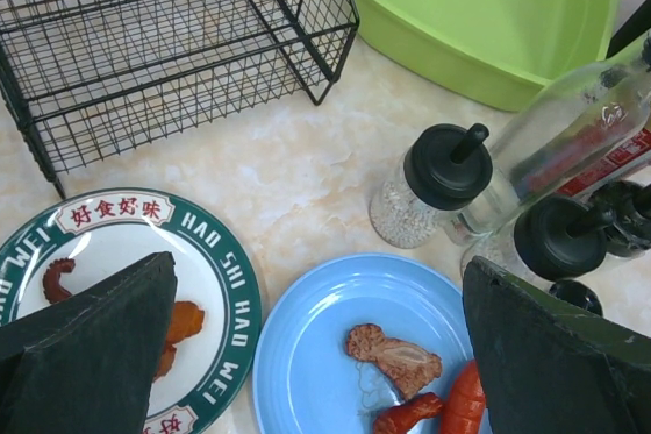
Horizontally, the green-rimmed plate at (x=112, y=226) is offset from the gripper to the left.
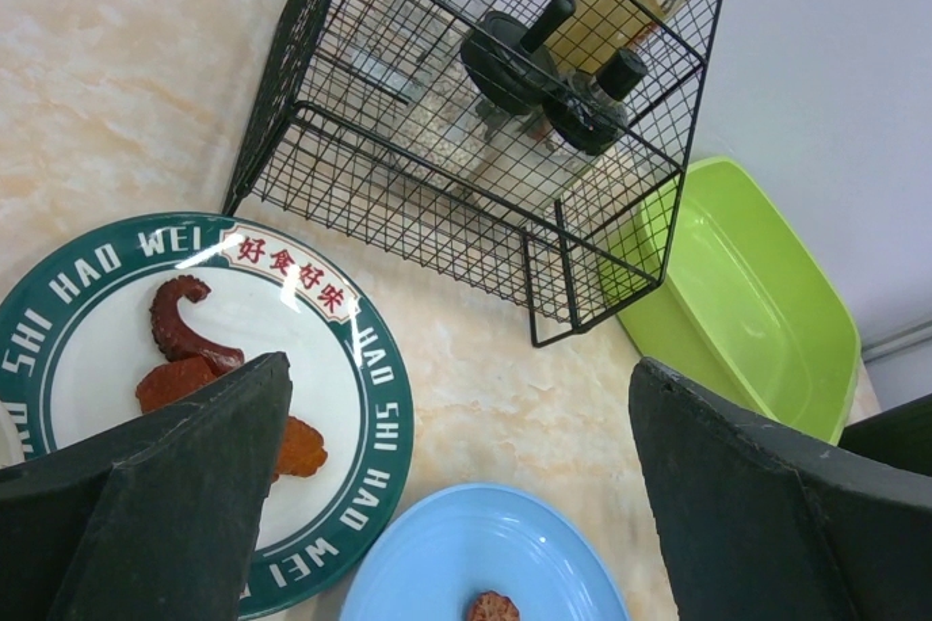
Horizontally, the blue plate at (x=481, y=538) is offset from the gripper to the right.
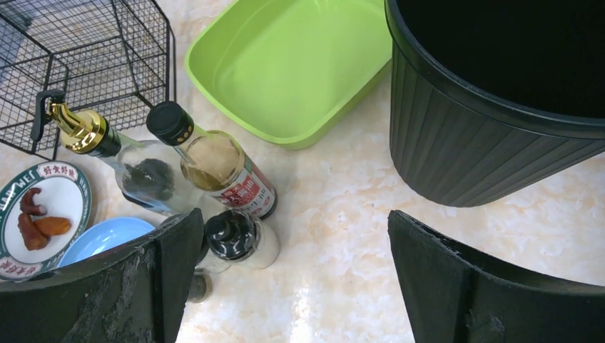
Horizontally, the gold pourer is offset from the gripper to the left.
